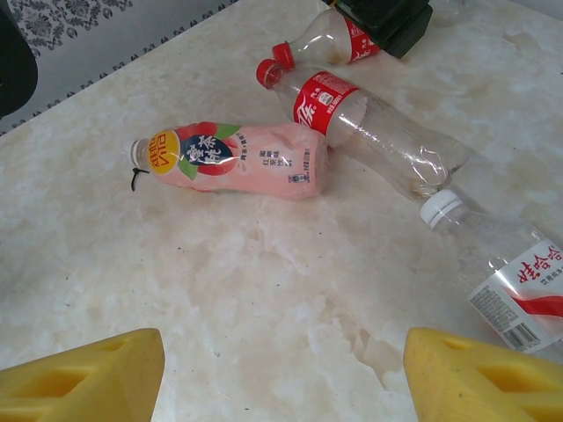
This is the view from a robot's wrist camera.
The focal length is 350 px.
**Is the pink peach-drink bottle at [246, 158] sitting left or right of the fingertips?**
left

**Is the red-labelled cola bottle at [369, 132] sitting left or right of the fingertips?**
right

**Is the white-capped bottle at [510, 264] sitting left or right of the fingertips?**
right

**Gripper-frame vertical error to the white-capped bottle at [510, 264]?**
5.2cm down

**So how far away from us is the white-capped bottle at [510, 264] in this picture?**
22.0cm

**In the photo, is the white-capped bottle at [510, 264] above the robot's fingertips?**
yes

